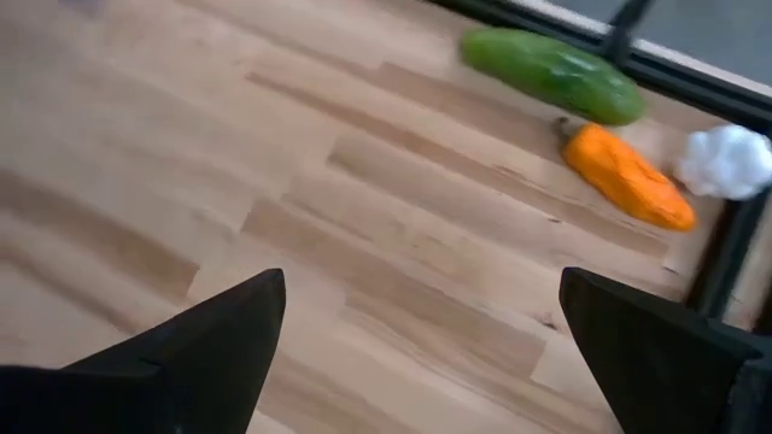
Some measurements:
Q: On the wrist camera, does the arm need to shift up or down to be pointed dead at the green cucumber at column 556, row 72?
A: up
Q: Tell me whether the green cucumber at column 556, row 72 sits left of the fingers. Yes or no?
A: No.
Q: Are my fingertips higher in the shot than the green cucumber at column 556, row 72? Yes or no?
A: No.
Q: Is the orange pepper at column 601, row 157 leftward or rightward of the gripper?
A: right
